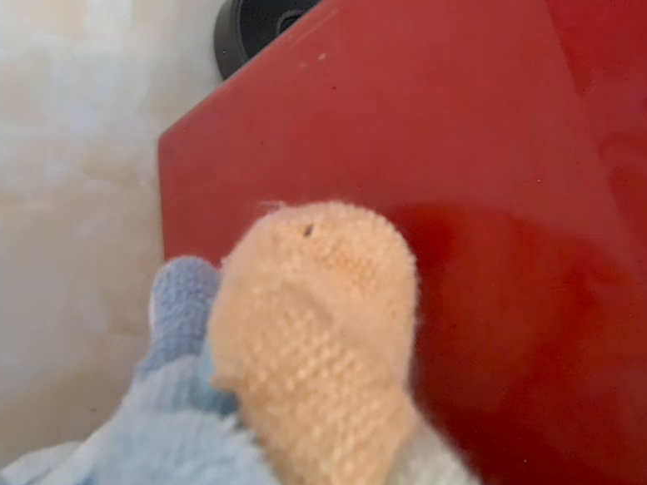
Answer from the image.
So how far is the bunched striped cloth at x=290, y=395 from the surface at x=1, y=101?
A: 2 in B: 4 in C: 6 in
C
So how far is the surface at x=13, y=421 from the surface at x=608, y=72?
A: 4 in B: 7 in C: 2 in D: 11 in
B
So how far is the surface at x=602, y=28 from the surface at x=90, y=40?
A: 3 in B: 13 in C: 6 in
C
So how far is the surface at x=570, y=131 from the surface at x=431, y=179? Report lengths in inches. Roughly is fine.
1 in
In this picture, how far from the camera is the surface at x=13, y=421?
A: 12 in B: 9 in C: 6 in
C
